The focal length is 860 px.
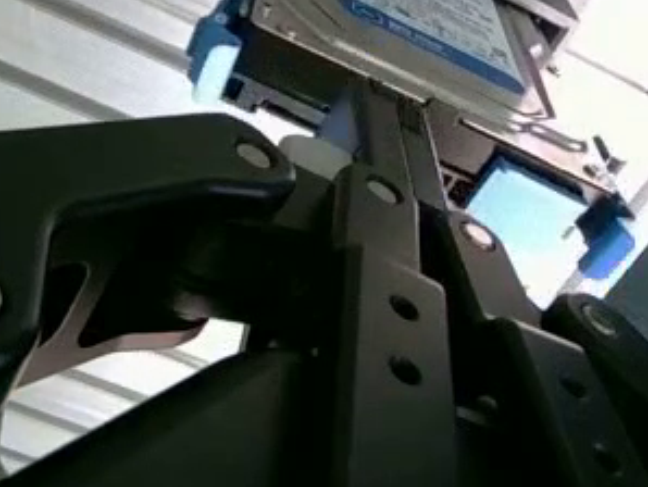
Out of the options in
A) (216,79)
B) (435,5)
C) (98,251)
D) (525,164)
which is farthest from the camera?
(435,5)

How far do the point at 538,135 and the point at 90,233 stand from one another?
0.491ft

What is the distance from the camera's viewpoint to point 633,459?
0.087 meters

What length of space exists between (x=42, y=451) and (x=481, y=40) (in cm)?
37.6

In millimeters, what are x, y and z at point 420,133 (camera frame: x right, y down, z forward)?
(17, -19, 150)

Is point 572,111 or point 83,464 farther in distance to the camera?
point 572,111

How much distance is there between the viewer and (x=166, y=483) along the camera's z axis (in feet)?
0.231

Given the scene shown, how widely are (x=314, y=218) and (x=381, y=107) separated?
1.68 inches

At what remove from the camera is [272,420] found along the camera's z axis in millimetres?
82

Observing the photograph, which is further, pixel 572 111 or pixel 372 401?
pixel 572 111

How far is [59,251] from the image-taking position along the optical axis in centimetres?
9.1

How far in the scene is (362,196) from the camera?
0.380ft

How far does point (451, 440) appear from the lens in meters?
0.079

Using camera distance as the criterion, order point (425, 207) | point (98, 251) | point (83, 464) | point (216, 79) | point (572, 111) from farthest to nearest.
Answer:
point (572, 111) → point (216, 79) → point (425, 207) → point (98, 251) → point (83, 464)

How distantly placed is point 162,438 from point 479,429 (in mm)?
37

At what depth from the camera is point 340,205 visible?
114mm

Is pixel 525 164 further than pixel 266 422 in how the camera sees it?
Yes

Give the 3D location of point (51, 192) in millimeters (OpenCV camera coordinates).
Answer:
(-29, -5, 90)

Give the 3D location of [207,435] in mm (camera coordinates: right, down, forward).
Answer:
(-10, 17, 77)

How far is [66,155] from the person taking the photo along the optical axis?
0.315ft

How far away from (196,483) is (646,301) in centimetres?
150.5

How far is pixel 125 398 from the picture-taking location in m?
0.480
